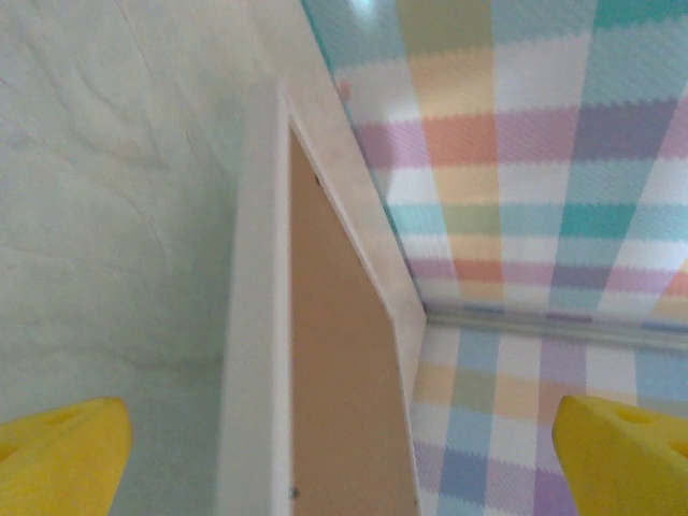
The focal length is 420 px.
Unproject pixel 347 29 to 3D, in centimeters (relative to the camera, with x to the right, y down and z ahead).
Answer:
(1.0, -24.0, 43.8)

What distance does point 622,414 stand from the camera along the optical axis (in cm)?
7.9

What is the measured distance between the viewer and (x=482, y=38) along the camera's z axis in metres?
0.41

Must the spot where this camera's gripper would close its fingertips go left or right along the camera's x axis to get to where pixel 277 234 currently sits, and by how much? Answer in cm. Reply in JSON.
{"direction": "left", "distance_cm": 3.3}

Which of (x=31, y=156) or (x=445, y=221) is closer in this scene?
(x=31, y=156)

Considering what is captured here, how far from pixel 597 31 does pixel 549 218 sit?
0.985ft

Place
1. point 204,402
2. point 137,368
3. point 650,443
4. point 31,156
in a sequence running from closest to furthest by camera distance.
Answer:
point 650,443, point 31,156, point 137,368, point 204,402

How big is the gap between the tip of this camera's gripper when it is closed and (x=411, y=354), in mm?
818

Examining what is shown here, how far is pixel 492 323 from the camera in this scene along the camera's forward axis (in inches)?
38.01

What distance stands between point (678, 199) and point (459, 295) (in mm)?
455

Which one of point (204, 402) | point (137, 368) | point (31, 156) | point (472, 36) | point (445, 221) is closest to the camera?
point (31, 156)

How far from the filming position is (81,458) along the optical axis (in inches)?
3.05

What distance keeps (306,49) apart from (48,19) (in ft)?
0.86

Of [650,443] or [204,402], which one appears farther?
[204,402]

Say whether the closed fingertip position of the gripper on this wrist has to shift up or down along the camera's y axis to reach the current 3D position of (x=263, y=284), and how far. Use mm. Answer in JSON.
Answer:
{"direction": "up", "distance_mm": 23}

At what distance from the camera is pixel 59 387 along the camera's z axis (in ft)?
0.68

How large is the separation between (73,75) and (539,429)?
3.131 feet

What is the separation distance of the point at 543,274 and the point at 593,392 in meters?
0.30

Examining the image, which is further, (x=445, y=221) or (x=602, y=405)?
(x=445, y=221)

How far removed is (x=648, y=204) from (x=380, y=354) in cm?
42.2

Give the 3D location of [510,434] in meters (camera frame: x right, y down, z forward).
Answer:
(0.358, 0.364, 0.869)

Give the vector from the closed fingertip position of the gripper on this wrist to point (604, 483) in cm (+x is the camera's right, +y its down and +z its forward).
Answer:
(4.9, 0.6, -1.5)

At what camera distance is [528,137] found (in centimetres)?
50.8

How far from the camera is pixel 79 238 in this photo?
0.700ft

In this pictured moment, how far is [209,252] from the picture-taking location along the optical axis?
30.3 cm

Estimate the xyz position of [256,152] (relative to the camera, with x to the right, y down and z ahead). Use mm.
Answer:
(-51, -67, 262)

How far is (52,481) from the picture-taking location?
70 mm
